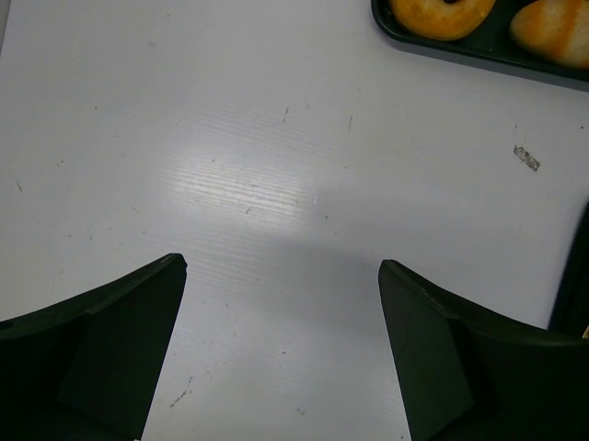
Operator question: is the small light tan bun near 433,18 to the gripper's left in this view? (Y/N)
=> N.
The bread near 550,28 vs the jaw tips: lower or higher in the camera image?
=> The bread near 550,28 is higher in the camera image.
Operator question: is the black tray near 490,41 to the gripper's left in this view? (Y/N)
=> N.
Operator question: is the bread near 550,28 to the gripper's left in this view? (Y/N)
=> N.
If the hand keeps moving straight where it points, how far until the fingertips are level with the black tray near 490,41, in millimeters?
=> The black tray near 490,41: 268 mm.
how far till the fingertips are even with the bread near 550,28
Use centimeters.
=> The bread near 550,28: 25.3 cm.
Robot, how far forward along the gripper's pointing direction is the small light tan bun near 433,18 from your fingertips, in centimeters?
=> 25.9 cm.
